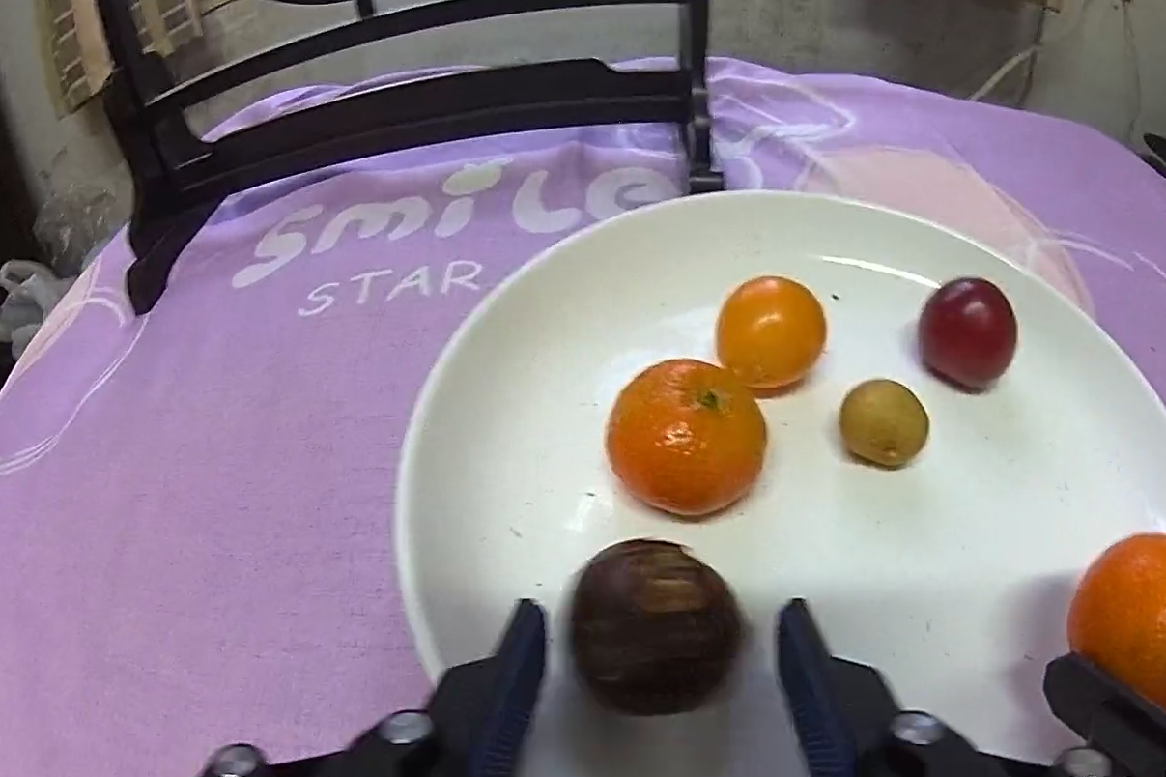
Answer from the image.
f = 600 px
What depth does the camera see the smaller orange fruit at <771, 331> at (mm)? about 176 millimetres
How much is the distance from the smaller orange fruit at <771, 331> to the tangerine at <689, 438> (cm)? about 5.1 centimetres
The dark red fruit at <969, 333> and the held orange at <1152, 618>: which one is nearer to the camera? the held orange
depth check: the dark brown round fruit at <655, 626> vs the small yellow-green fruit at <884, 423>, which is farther the small yellow-green fruit
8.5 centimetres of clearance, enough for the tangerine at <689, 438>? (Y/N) Y
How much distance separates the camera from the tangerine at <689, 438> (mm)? about 148 millimetres
